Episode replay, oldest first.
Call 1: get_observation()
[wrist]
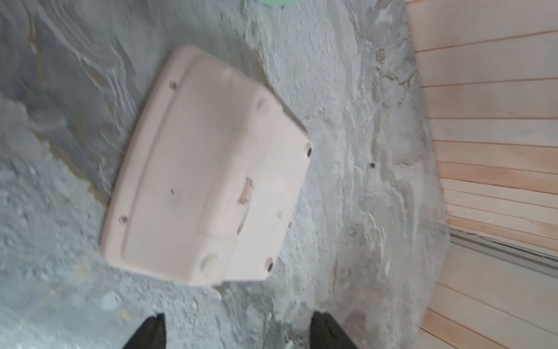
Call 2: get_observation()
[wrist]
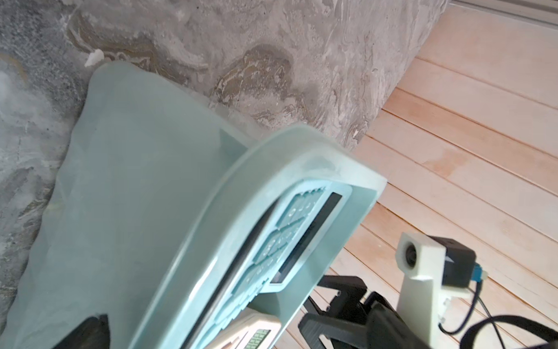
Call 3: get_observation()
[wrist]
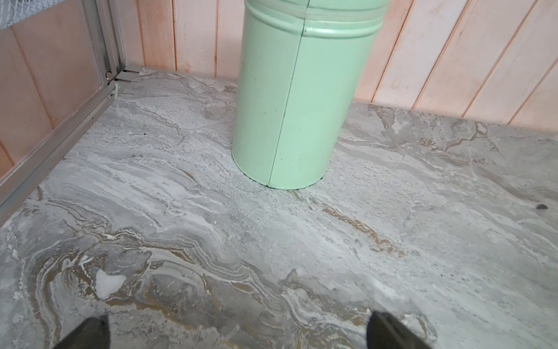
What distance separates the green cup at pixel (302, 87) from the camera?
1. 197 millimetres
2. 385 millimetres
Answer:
1.
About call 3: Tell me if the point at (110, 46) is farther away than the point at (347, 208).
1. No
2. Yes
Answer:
2.
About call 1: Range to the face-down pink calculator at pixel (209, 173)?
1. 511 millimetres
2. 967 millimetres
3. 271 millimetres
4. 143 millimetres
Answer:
4.
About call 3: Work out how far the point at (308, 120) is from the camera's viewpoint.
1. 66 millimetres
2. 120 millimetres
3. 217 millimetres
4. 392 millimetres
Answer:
3.
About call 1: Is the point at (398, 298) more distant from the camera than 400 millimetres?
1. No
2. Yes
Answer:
2.
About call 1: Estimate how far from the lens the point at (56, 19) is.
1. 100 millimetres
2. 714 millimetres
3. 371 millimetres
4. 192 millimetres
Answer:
1.
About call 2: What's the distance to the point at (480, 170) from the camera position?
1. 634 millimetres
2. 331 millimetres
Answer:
1.
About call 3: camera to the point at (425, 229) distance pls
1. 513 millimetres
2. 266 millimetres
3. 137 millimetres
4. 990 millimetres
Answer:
2.
